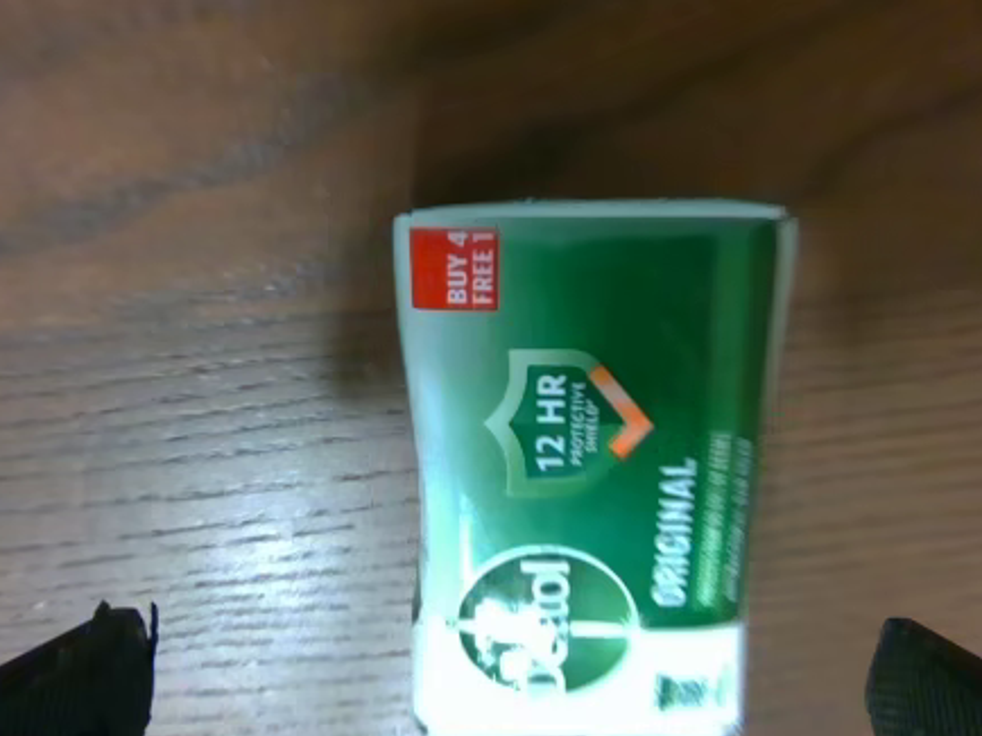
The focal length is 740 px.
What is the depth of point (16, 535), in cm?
14.2
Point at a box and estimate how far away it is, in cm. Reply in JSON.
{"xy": [591, 313], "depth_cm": 10.0}
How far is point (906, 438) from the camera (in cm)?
13.5
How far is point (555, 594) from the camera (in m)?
0.11
